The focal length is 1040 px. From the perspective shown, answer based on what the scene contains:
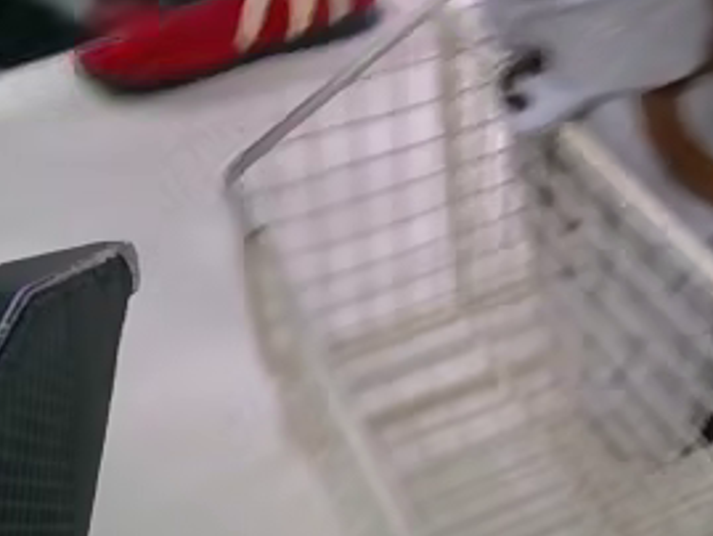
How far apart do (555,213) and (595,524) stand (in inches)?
3.51

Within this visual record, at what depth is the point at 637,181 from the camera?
233 mm

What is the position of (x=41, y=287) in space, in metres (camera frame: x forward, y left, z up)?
(0.079, 0.024, -0.001)

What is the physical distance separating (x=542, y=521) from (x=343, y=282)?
4.79 inches

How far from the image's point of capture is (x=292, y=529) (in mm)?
302

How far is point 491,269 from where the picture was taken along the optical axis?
0.369 m

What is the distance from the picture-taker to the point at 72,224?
1.389 feet

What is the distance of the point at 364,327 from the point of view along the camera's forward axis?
0.356 m

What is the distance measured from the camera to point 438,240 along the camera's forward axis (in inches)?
15.14

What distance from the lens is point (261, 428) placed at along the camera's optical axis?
0.332 metres

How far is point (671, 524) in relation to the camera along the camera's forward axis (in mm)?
280

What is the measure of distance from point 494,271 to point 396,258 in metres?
0.036

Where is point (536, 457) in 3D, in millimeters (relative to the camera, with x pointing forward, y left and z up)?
(305, -53, -56)

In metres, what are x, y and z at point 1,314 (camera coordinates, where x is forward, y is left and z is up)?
(0.075, 0.025, -0.003)

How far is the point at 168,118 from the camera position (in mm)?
476

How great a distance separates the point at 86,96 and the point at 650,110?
1.096 ft

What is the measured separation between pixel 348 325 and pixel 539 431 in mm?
79
